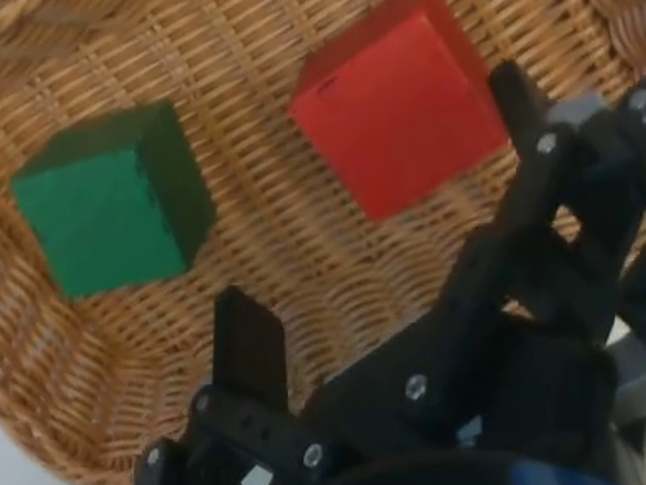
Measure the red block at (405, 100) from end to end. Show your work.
Real size ≈ 6.0 cm
Endpoints: (326, 160), (475, 49)
Size in pixels = √((475 - 326)² + (160 - 49)²) = 186 px
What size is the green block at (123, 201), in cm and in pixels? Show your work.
Real size ≈ 6.7 cm
Endpoints: (38, 235), (199, 171)
Size in pixels = √((199 - 38)² + (235 - 171)²) = 173 px
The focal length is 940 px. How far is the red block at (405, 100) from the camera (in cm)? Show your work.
Depth = focal length × real size / size in pixels = 940 × 6.0 / 186 = 30.3 cm
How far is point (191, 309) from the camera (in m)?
0.40
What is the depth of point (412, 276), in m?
0.36
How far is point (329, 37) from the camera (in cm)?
33.0
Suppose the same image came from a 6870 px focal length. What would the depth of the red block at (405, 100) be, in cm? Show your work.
Depth = focal length × real size / size in pixels = 6870 × 6.0 / 186 = 221.6 cm
